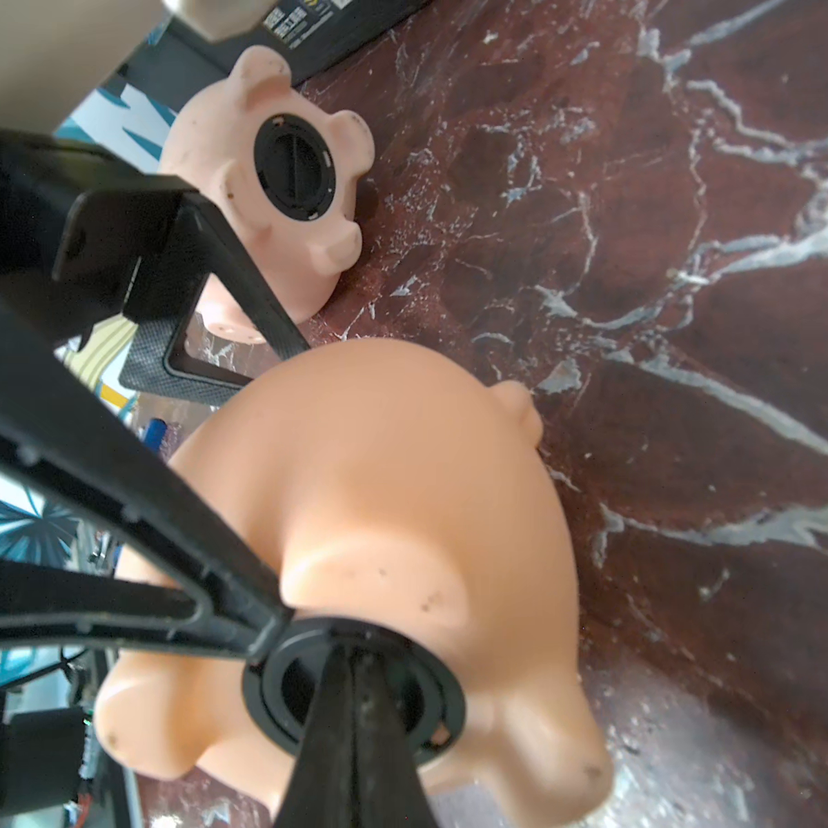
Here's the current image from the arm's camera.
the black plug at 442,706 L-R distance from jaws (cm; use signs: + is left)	-1.6
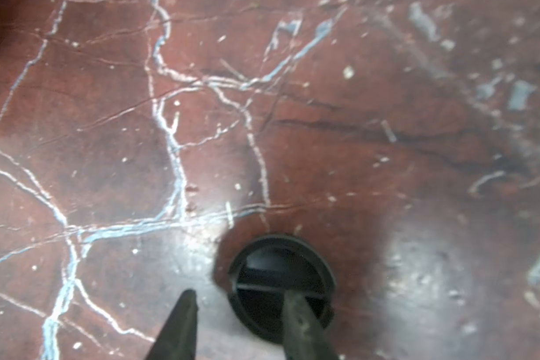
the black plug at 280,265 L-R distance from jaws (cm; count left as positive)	-1.4
